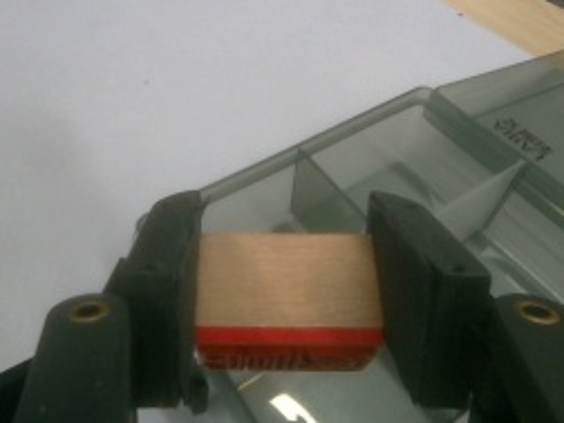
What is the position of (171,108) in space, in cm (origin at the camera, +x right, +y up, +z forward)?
(-5.7, 5.3, 24.3)

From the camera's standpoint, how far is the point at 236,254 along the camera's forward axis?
0.091 metres

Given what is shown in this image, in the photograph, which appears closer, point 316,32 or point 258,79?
point 258,79

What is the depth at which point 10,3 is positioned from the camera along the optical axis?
29.1 cm

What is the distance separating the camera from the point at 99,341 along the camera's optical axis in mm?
59

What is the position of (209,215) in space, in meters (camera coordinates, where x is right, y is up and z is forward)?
(-0.025, -0.001, 0.167)

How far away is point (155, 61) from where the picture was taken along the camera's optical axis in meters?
0.265

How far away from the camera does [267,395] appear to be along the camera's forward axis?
0.163 metres

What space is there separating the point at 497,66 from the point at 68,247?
0.807 feet

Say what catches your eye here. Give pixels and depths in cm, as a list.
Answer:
- wooden block (289, 303): 8.6 cm

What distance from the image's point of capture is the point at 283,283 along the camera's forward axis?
0.287ft

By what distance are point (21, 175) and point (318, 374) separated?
15.4cm

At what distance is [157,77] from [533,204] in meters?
0.188

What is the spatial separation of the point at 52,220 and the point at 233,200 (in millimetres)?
85

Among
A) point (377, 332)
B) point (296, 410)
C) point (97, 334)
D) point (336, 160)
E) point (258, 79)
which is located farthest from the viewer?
point (258, 79)

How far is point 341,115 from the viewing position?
9.75 inches

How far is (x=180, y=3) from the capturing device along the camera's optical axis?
30.1 cm

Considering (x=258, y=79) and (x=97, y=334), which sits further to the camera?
(x=258, y=79)
